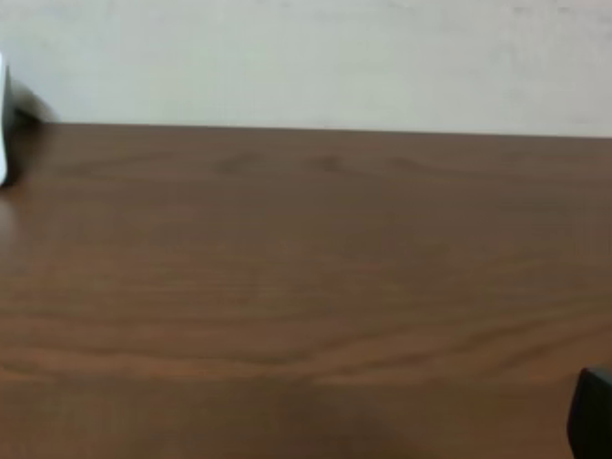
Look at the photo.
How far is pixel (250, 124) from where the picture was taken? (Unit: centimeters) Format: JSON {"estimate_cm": 60.9}
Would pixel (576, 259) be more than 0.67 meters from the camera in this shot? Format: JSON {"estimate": false}
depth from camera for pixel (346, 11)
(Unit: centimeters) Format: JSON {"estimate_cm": 55.8}
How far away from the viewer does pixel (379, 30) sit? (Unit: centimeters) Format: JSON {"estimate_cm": 56.8}
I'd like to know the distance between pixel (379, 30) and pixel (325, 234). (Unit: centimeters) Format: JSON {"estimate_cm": 23.6}
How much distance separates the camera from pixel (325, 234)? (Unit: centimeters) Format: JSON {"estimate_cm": 44.7}
